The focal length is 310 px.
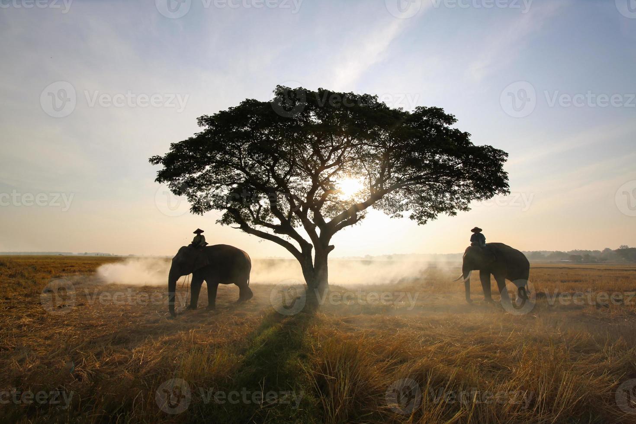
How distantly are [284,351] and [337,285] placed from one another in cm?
1707

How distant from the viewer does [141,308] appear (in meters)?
12.2

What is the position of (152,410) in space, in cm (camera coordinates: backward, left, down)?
(-415, 219, 264)

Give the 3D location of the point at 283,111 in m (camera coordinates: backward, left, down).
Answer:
(-14.42, 1.61, -4.62)

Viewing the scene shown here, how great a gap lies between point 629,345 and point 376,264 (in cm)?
6750

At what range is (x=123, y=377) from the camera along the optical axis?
496 cm

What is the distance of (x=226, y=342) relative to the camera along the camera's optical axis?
282 inches

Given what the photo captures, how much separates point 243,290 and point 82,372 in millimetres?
9394

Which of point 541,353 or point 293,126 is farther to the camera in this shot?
point 293,126

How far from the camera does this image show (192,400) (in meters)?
4.41

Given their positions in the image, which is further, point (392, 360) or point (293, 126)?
point (293, 126)

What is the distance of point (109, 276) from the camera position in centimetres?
2925

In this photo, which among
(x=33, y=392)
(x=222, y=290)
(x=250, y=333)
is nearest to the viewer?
(x=33, y=392)

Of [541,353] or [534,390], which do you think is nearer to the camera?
[534,390]

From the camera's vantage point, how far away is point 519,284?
46.3 feet

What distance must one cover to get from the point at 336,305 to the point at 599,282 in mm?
22871

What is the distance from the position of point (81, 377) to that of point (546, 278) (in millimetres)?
34918

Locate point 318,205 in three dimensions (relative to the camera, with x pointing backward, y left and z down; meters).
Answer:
(-16.89, -0.04, -0.36)

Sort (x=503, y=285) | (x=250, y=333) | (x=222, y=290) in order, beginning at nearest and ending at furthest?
(x=250, y=333), (x=503, y=285), (x=222, y=290)

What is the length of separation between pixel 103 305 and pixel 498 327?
14.1 metres

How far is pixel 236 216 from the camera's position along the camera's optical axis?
54.1 ft

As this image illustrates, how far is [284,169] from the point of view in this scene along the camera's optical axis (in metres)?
16.8

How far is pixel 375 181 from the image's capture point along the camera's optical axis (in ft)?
54.4
